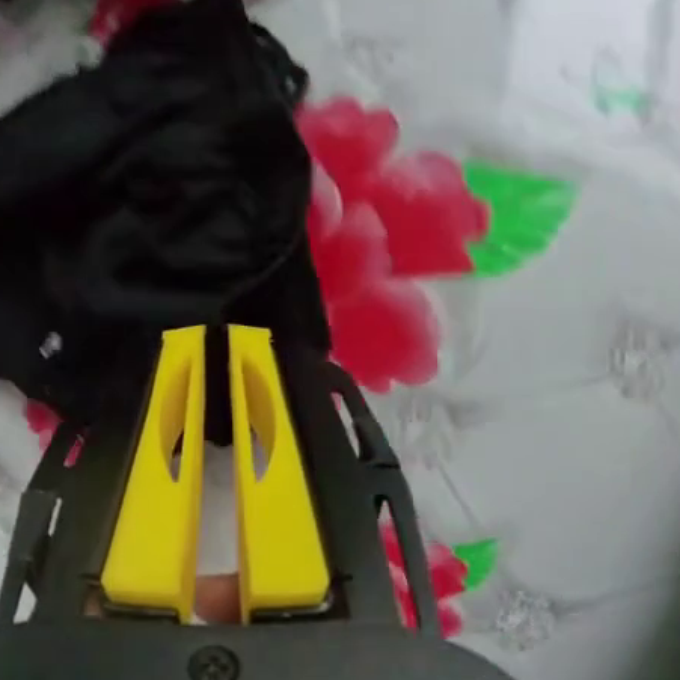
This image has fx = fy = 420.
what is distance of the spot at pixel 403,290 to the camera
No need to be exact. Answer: Somewhere near 0.23 m.
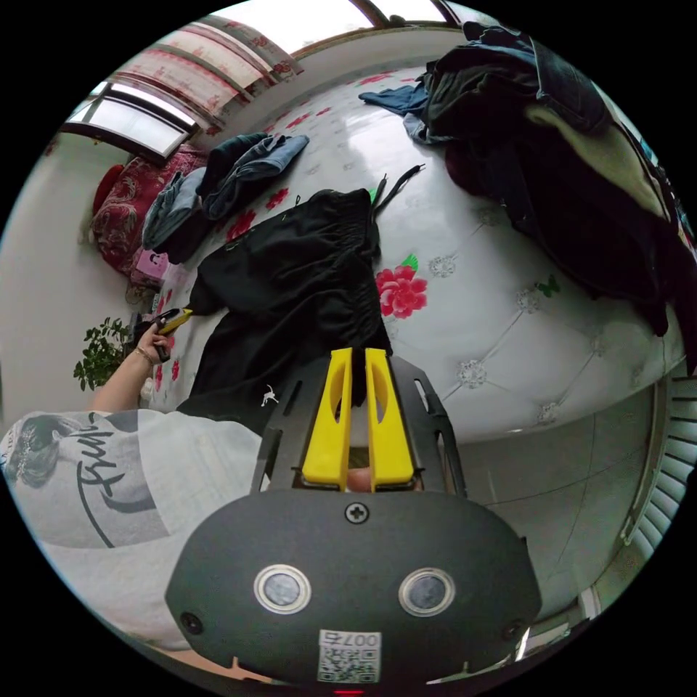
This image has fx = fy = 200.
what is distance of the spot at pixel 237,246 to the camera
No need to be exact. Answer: Somewhere near 0.45 m.
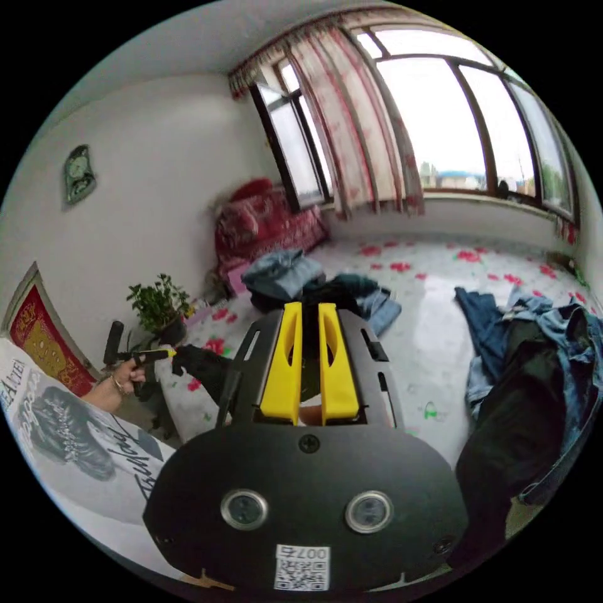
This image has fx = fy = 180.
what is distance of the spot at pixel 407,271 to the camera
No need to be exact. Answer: Somewhere near 0.94 m.
